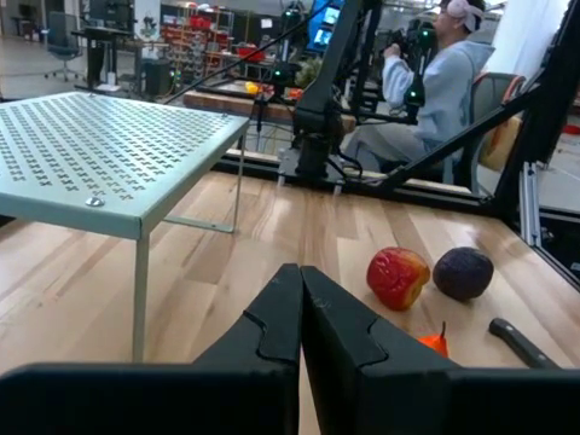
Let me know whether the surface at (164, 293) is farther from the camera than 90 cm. no
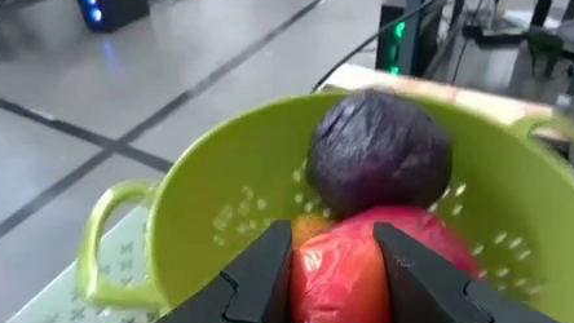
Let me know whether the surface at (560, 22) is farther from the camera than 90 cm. yes
